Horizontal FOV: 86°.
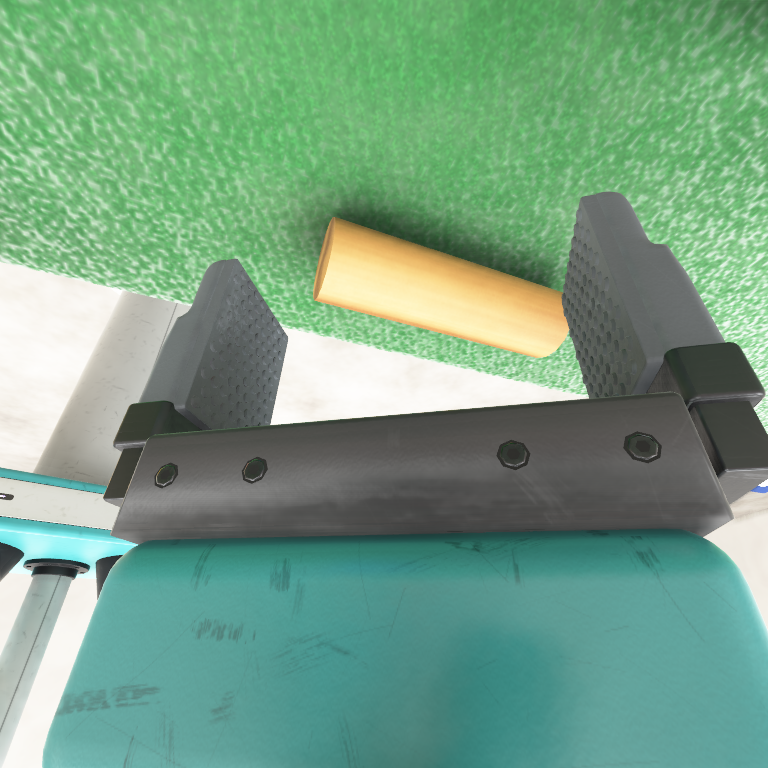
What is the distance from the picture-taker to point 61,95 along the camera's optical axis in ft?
0.683

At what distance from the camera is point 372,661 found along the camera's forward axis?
0.051 metres

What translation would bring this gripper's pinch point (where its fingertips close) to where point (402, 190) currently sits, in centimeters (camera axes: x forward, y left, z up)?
(12.9, -0.5, 8.9)

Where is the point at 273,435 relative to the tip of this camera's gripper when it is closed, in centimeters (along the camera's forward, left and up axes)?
(-5.3, 2.7, -4.2)

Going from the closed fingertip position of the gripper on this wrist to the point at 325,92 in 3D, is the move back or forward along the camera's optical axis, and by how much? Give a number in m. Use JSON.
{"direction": "forward", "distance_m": 0.085}

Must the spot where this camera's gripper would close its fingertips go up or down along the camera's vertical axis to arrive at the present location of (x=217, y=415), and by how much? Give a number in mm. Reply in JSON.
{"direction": "down", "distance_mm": 40}

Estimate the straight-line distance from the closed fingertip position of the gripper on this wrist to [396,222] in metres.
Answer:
0.166

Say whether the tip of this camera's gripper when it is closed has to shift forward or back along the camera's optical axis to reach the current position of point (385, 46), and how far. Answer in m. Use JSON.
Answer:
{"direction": "forward", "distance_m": 0.070}

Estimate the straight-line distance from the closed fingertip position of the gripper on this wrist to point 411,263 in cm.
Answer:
13.6

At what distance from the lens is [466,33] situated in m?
0.195

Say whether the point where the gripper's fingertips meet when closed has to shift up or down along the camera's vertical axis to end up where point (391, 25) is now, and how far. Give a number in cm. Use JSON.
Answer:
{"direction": "up", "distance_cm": 13.6}

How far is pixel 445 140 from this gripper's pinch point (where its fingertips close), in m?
0.154

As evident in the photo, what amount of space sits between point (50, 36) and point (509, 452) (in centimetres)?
27.6

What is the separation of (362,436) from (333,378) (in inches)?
63.25

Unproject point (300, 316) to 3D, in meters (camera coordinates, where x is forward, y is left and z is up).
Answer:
(0.341, 0.070, 0.056)

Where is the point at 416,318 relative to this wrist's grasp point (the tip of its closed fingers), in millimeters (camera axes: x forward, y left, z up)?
(147, -15, 12)

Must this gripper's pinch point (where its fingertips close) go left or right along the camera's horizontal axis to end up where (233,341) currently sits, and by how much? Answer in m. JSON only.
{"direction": "left", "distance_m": 0.049}

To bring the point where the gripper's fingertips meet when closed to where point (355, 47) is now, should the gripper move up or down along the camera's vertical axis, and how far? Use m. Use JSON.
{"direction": "up", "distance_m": 0.131}

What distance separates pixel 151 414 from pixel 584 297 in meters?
0.108

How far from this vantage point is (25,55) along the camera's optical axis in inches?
7.67
